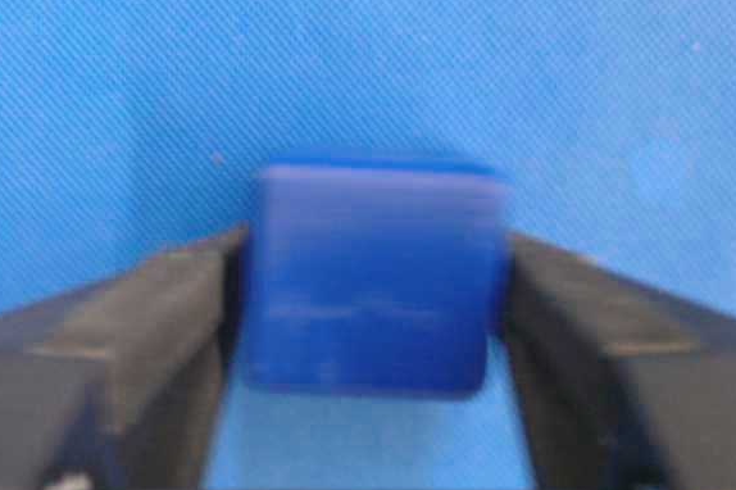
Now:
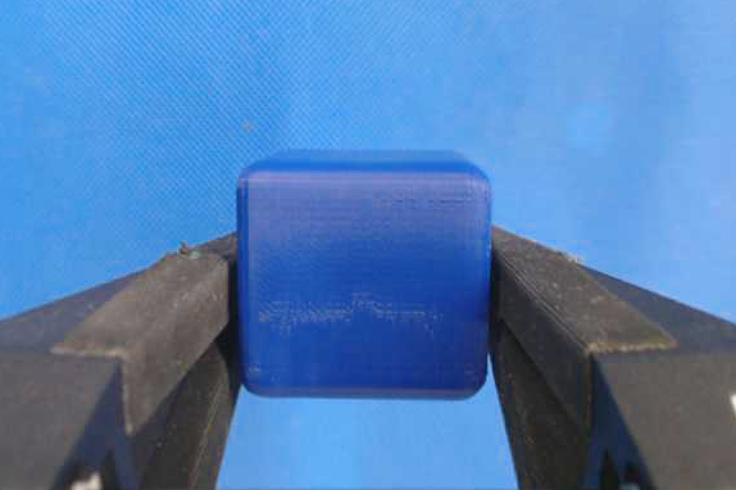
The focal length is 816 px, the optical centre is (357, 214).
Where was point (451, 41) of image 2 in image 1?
[483, 56]
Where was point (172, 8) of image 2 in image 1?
[122, 4]
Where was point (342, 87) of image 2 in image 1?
[341, 112]
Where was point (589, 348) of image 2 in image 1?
on the gripper
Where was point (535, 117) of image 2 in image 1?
[587, 156]
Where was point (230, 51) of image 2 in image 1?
[196, 62]
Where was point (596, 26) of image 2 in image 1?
[668, 42]
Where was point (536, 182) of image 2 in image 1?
[587, 240]
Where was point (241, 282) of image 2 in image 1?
moved
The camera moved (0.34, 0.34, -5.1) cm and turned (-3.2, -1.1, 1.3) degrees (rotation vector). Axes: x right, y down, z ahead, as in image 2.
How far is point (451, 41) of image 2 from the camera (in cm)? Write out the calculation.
Match in image 1: (483, 56)
Lens distortion: small
Corrected for the turn = (483, 56) rotated by (3.2, 1.1, -1.3) degrees = (497, 5)
Shift in x = 497 − 451 = 46 px
Pixels from centre = 497 − 357 = 140 px
Depth = (focal length × move right − pixels from centre × move ahead) / shift = (816 × 0.34 − 140 × (-5.1)) / 46 = (277.44 − (-714)) / 46 = 991.44 / 46 = 21.6 cm
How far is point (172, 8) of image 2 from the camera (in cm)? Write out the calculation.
Match in image 1: (122, 4)
Lens distortion: small
Corrected for the turn = (122, 4) rotated by (3.2, 1.1, -1.3) degrees = (130, -39)
Shift in y = -39 − 8 = -47 px
Pixels from centre = -39 − 214 = -253 px
Depth = (focal length × move down − pixels from centre × move ahead) / shift = (816 × 0.34 − (-253) × (-5.1)) / (-47) = (277.44 − 1290.3) / (-47) = -1012.86 / (-47) = 21.6 cm
